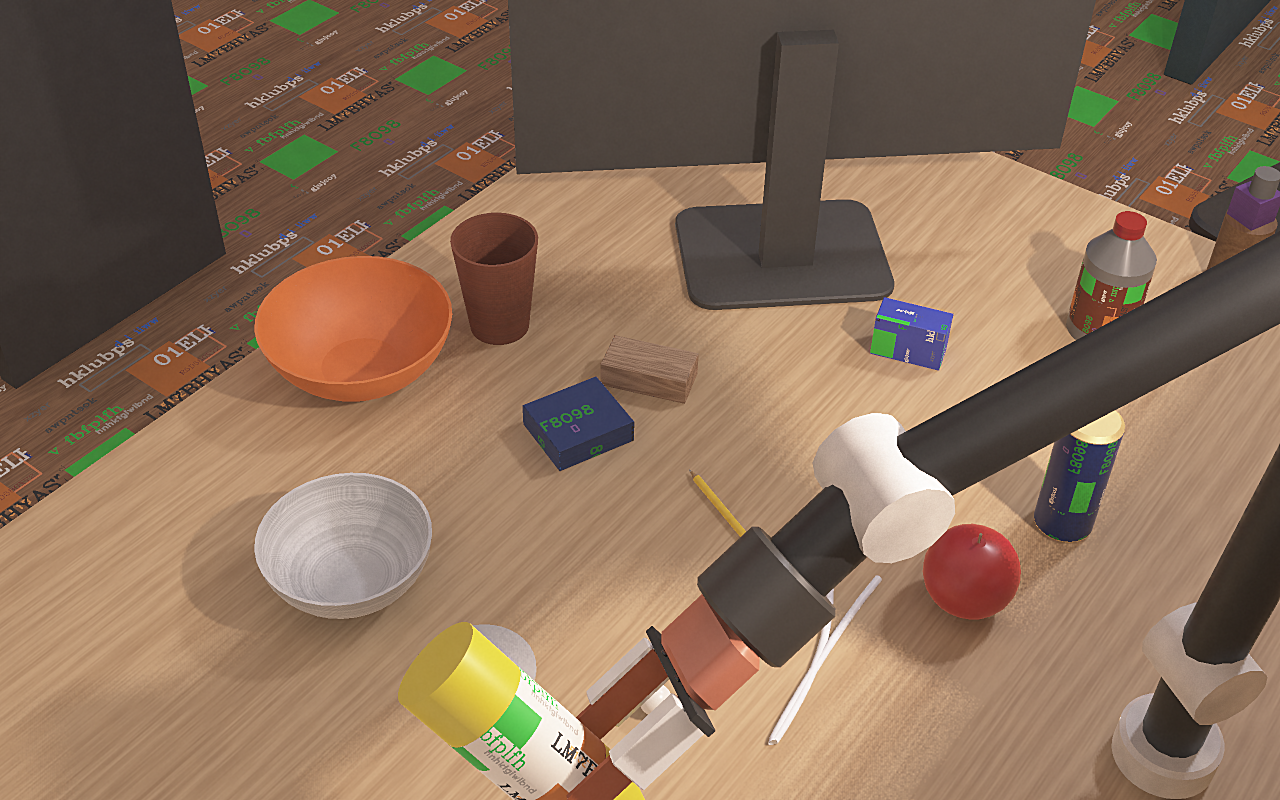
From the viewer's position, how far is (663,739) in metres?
0.891

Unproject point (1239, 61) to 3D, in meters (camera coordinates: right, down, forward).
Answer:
(1.301, -0.735, 3.369)

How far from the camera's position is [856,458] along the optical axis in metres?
0.908

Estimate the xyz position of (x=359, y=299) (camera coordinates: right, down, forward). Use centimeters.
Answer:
(-28.6, -10.3, 158.4)

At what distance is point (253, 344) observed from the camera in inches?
104.80

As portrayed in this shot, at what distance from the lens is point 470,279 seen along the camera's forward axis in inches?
59.54

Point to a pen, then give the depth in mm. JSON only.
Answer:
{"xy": [718, 504], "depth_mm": 1414}

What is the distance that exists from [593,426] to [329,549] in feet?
0.880

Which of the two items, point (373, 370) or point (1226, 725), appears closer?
point (1226, 725)

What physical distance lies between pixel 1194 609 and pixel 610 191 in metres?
0.870

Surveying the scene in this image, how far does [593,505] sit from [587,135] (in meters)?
0.383

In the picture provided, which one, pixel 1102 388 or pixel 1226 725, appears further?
pixel 1226 725

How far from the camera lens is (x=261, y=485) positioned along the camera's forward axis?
56.39 inches

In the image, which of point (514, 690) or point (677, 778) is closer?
point (514, 690)

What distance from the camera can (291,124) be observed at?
3.142m

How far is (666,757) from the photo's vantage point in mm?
895

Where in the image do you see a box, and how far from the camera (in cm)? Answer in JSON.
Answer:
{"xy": [578, 423], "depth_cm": 145.8}

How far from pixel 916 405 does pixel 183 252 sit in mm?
1651

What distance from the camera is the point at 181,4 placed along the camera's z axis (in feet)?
11.404
